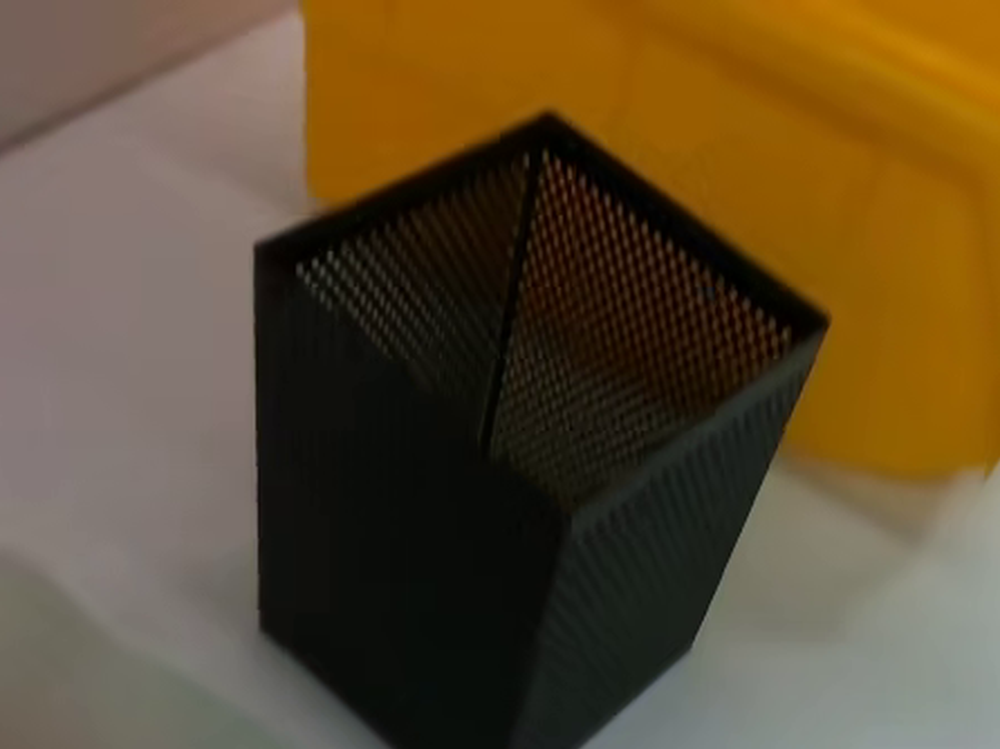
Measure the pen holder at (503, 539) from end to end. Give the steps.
Physical span ≈ 12.7 cm
Edges: (286, 649), (686, 215)
Span in pixels = √((686 - 286)² + (649 - 215)²) = 590 px
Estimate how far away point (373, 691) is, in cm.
28.4
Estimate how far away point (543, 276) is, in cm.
28.8
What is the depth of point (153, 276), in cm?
36.2
